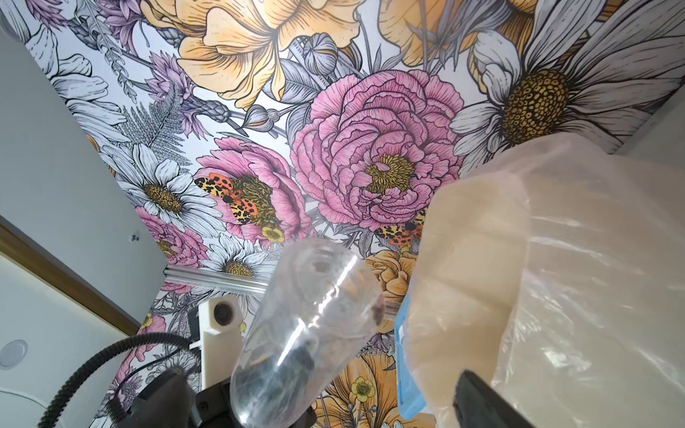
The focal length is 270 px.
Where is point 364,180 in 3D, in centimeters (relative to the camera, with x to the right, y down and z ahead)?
(4.2, -5.9, 54.9)

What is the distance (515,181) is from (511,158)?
0.125 ft

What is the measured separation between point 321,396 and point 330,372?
27.06 inches

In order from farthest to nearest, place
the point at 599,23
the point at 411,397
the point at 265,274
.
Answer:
the point at 265,274, the point at 411,397, the point at 599,23

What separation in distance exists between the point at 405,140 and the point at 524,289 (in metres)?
0.35

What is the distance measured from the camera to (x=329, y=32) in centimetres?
37.9

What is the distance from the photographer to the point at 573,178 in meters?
0.17

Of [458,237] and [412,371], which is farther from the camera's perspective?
[458,237]

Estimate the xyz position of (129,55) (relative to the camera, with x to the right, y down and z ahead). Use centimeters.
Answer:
(-33.9, -23.4, 41.9)

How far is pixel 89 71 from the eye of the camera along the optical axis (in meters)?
0.44

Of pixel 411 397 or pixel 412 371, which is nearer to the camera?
pixel 412 371

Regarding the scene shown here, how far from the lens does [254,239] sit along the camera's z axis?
72.7 cm

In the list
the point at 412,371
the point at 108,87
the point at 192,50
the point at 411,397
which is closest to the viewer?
the point at 412,371

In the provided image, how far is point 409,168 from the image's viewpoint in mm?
519

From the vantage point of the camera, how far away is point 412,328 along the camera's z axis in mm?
358

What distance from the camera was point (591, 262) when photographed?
15.4 cm

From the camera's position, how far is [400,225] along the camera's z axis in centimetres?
62.8

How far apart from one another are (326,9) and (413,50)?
12.4 centimetres

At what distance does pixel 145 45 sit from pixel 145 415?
51.2cm

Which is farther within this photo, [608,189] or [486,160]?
[486,160]

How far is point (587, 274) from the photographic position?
153 millimetres

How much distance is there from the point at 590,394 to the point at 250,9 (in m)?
0.48

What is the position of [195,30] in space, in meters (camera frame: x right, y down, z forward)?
(-0.211, -0.244, 0.387)
